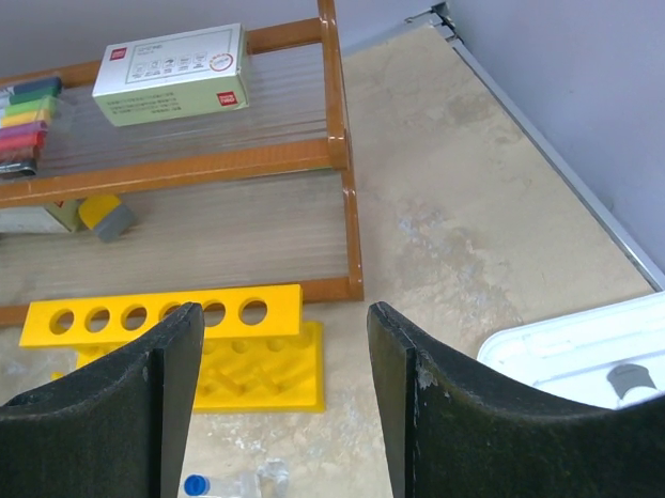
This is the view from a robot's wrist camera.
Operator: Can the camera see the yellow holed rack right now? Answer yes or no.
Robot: yes
